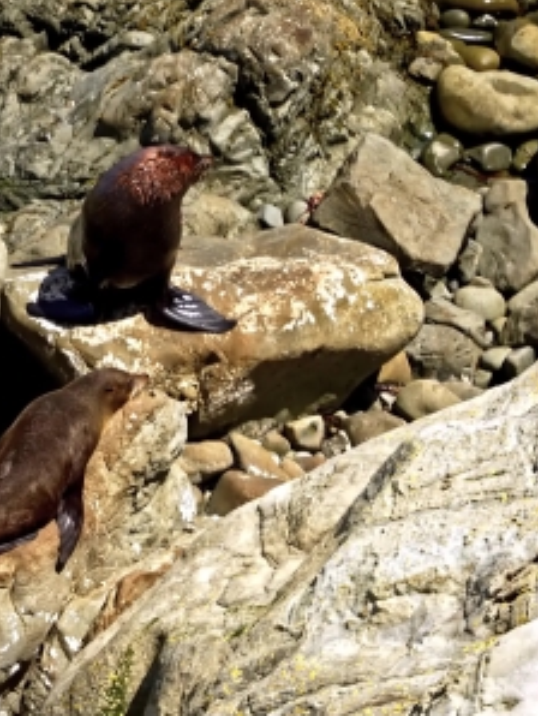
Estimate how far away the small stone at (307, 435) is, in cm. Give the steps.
Endpoints: (283, 430), (325, 430)
Real span ≈ 30.9 cm
Span in the image = 325 - 283 = 42 px
Focal length ≈ 1300 px
Distance = focal length * real span / span in the image = 1300 * 30.9 / 42 = 956.4 cm
